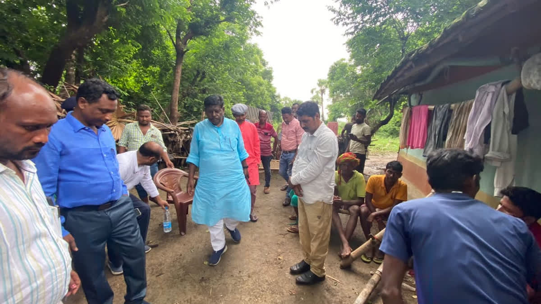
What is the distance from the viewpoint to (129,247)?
1917mm

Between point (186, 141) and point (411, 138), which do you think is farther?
point (186, 141)

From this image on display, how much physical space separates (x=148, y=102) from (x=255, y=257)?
314 inches

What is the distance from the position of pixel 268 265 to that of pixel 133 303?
4.88 feet

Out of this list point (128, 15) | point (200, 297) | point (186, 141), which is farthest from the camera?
point (186, 141)

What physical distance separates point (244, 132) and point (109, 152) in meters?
2.37

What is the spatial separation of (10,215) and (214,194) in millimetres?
2004

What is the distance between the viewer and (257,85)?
72.2 feet

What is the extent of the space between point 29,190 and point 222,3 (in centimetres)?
1021

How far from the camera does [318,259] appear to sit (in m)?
2.48

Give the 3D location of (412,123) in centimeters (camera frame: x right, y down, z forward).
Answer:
(244, -49, 411)

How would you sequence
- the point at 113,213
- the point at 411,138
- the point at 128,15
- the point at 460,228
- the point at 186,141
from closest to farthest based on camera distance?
the point at 460,228, the point at 113,213, the point at 411,138, the point at 128,15, the point at 186,141

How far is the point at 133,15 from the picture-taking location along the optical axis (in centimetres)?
548

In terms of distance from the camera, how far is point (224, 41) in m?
10.6

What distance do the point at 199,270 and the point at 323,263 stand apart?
57.0 inches

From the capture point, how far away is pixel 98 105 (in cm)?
170

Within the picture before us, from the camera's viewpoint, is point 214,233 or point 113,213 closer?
point 113,213

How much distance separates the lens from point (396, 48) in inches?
315

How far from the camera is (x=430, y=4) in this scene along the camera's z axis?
7.05 metres

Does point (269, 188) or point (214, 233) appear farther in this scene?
point (269, 188)

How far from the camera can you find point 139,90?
8938 millimetres

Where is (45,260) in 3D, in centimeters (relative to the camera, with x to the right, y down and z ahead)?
(-92, 44, 98)

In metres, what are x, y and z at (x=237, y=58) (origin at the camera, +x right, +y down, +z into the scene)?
(-1.56, -4.39, 11.30)
